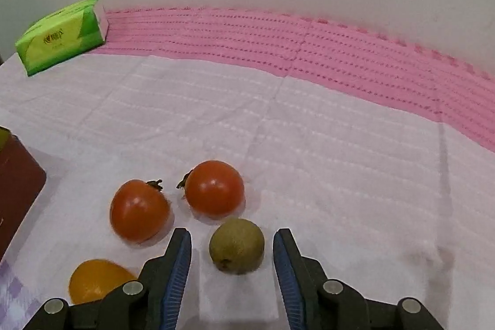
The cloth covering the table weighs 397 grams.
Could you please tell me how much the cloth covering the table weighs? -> The cloth weighs 397 grams.
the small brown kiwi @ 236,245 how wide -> roughly 2.6 cm
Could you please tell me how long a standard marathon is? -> A standard marathon is about 42.2 kilometres long.
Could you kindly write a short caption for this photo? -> A dark gripper reaches around a small round fruit on a pink and white cloth.
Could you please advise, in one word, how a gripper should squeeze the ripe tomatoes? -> Gently
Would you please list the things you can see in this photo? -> I can see two red tomatoes, a round olive-green fruit, part of a yellow-orange fruit, a green pack, part of a brown object, a pink and white cloth and dark gripper fingers.
